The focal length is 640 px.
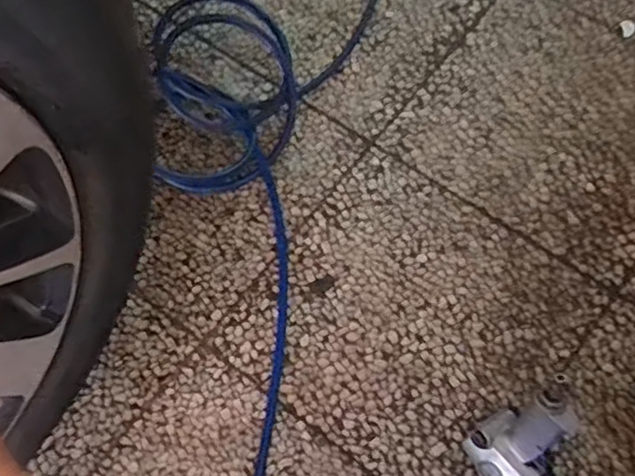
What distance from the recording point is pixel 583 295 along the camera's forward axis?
896 mm

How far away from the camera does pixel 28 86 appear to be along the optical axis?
344mm

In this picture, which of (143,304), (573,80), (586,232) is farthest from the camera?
(573,80)

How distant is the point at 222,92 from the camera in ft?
3.174

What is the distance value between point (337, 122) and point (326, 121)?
0.017m

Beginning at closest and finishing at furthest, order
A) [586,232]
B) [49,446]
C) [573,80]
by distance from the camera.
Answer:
1. [49,446]
2. [586,232]
3. [573,80]

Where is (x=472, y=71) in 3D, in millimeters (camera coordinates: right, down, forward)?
(225, -243, 1047)

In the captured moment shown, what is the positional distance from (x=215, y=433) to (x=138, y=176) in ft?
1.380

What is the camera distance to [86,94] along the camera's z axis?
1.245 feet

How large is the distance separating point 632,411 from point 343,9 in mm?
719

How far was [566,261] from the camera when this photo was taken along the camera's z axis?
36.00 inches

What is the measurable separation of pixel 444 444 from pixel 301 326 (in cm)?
23.3

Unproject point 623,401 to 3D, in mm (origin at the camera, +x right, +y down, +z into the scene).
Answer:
(379, 209, 832)

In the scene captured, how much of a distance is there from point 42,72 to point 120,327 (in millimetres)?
536

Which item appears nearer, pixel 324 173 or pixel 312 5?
pixel 324 173

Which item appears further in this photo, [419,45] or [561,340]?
[419,45]

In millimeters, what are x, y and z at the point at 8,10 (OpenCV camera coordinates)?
(-144, -104, 298)

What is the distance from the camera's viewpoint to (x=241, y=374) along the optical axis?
31.82 inches

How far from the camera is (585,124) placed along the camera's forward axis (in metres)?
1.014

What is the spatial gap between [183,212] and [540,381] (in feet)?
1.734

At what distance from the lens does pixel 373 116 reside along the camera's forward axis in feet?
3.266

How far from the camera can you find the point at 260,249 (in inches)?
35.14

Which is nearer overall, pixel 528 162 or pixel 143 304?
pixel 143 304
